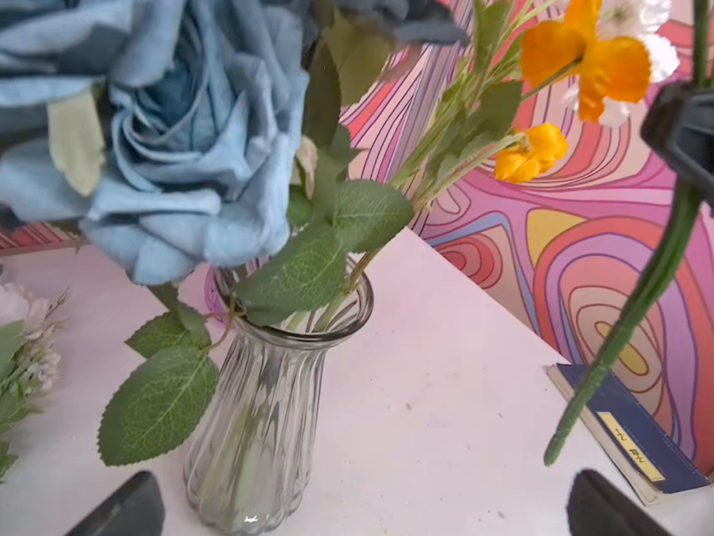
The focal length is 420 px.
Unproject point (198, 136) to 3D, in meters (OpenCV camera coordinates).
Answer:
(-0.039, -0.030, 0.103)

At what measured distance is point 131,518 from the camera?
0.091 metres

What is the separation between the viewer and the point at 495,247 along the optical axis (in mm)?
789

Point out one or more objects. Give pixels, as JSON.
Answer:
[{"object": "clear ribbed glass vase", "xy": [259, 410]}]

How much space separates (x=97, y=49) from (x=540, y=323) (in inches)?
30.74

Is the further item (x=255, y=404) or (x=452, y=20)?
(x=255, y=404)

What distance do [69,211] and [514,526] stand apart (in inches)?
18.34

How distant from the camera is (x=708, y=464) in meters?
0.599

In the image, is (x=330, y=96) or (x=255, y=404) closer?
(x=330, y=96)

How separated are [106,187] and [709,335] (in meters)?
0.729

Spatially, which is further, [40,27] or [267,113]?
[267,113]

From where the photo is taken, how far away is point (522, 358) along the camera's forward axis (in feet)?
2.077

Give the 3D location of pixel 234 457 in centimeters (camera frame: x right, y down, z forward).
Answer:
(-8.4, 12.2, 29.6)

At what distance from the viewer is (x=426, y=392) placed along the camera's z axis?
1.707 feet

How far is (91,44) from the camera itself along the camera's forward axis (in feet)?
0.269

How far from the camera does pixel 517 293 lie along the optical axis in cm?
77.5

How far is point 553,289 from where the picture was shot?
72.1 cm

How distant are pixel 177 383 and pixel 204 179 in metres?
0.102
